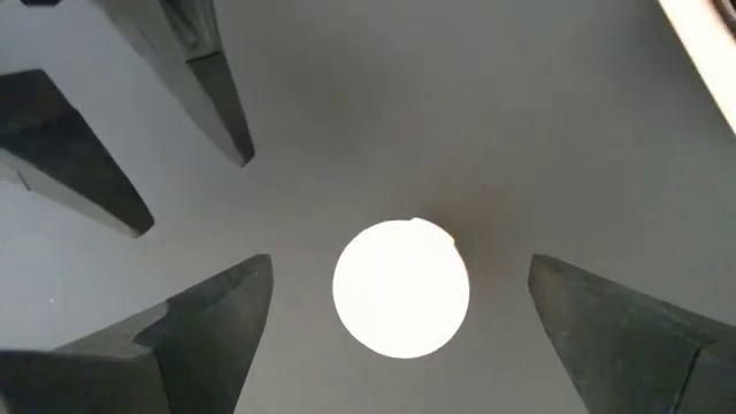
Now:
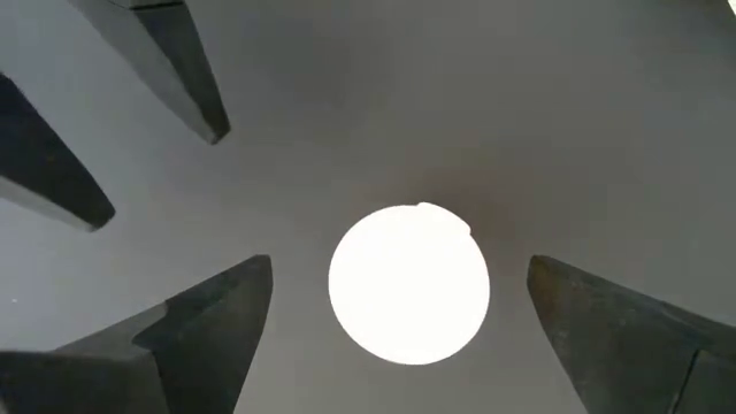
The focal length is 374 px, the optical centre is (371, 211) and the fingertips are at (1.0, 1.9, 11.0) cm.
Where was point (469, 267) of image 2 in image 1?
[451, 272]
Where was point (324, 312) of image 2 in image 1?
[327, 312]
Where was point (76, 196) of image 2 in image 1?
[124, 206]
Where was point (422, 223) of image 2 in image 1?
[414, 236]
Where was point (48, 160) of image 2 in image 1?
[105, 176]
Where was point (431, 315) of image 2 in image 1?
[415, 308]
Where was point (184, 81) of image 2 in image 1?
[222, 117]
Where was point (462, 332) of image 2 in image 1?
[447, 327]
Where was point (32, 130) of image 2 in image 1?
[95, 152]
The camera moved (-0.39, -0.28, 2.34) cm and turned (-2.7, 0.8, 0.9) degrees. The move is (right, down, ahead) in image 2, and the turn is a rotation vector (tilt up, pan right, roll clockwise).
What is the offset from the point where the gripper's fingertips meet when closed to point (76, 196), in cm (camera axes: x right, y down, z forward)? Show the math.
Match in image 1: (124, 206)
Lens distortion: small
Corrected for the turn = (124, 206) rotated by (2.7, -0.8, -0.9) degrees = (116, 192)
Disparity in x = 116 - 76 = 40 px
Pixels from centre = 116 - 371 = -255 px
Depth = (focal length * move right - pixels from centre * move ahead) / disparity = (374 * (-0.39) - (-255) * 2.34) / 40 = (-145.86 - (-596.7)) / 40 = 450.84 / 40 = 11.3 cm
Right of the camera = (x - centre x) * depth / focal length = (76 - 371) * 11.3 / 374 = -8.9 cm
Down from the camera = (y - centre y) * depth / focal length = (196 - 211) * 11.3 / 374 = -0.5 cm
From the fingertips = (right, down, depth) - fingertips = (-8.9, -0.5, 11.3) - (1.0, 1.9, 11.0) = (-9.9, -2.4, 0.3) cm
Would closing now pinch that exact spot? no
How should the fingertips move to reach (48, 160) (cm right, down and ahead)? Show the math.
Match in image 1: (105, 176)
Lens distortion: small
Corrected for the turn = (105, 176) rotated by (2.7, -0.8, -0.9) degrees = (95, 162)
Disparity in x = 95 - 48 = 47 px
Pixels from centre = 95 - 371 = -276 px
Depth = (focal length * move right - pixels from centre * move ahead) / disparity = (374 * (-0.39) - (-276) * 2.34) / 47 = (-145.86 - (-645.84)) / 47 = 499.98 / 47 = 10.6 cm
Right of the camera ≈ -9.3 cm
Down from the camera ≈ -1.5 cm
From the fingertips = (right, down, depth) - fingertips = (-9.3, -1.5, 10.6) - (1.0, 1.9, 11.0) = (-10.3, -3.4, -0.4) cm
Would closing now pinch that exact spot? no
